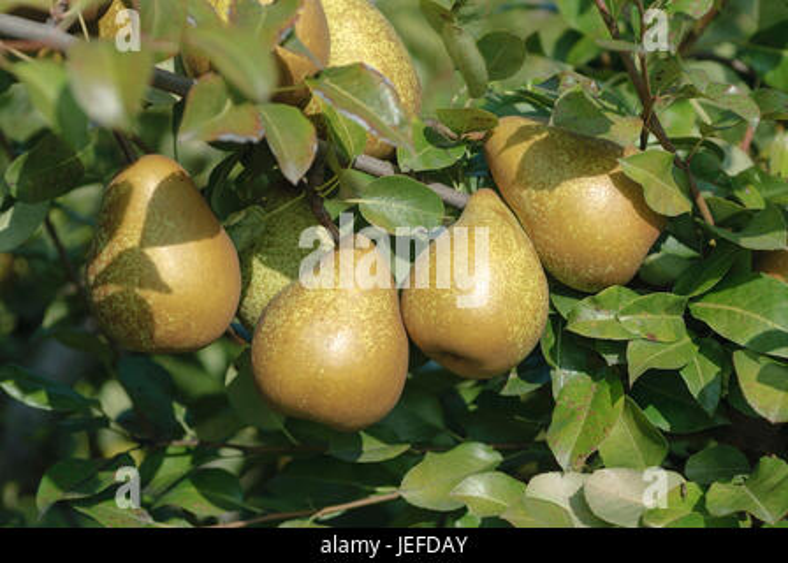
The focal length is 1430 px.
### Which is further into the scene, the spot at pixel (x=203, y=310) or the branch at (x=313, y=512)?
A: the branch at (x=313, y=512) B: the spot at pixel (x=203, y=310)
A

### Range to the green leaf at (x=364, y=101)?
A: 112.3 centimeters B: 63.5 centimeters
B

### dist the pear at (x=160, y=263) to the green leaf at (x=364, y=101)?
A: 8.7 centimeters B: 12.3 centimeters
B

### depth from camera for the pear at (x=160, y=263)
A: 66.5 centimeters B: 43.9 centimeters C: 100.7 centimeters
A

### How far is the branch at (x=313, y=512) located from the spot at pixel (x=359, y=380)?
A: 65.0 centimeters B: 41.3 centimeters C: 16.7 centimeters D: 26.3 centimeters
C

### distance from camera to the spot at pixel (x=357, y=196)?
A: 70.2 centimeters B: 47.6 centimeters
A

